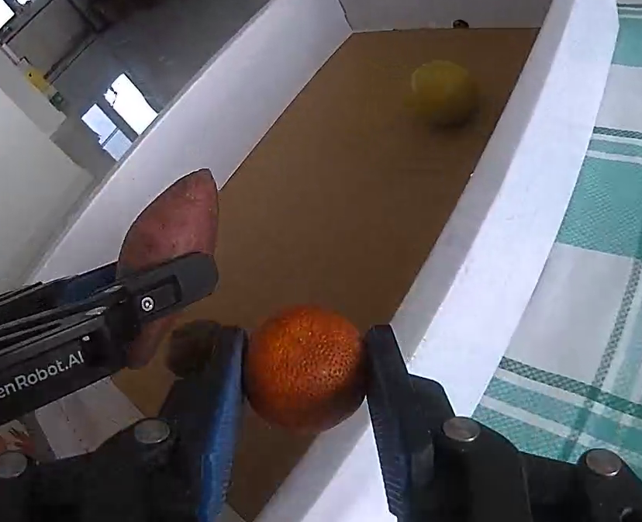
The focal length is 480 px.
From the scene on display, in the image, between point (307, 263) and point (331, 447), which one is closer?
point (331, 447)

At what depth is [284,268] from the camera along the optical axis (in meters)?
0.345

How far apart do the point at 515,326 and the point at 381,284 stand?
8.9 centimetres

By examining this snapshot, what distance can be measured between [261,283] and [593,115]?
0.873ft

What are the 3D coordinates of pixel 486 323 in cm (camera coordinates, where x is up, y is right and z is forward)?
(-2.9, 7.4, 20.4)

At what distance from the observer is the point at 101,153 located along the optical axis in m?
2.276

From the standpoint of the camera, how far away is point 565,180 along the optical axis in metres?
0.250

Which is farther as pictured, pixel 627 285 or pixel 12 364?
pixel 627 285

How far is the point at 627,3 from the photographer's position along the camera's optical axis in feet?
1.073

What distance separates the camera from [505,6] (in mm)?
359

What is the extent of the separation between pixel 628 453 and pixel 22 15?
552.0 cm

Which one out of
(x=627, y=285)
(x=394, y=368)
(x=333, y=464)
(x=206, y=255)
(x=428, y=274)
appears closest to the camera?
(x=394, y=368)

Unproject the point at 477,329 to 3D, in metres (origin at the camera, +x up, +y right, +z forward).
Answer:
(-0.030, 0.067, 0.197)

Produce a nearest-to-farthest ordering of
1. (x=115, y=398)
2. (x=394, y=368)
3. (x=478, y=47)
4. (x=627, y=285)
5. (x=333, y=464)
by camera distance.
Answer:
(x=394, y=368) < (x=333, y=464) < (x=627, y=285) < (x=115, y=398) < (x=478, y=47)

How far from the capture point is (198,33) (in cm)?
265.1

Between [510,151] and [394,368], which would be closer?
[394,368]

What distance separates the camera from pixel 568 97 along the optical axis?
22.6cm

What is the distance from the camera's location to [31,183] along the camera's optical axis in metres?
1.832

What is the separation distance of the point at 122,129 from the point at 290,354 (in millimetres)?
2556

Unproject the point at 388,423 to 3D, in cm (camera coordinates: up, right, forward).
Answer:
(-3.2, 1.3, 8.9)

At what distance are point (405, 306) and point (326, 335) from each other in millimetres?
62

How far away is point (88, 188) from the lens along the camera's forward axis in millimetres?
2055

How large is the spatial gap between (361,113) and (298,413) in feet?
1.124
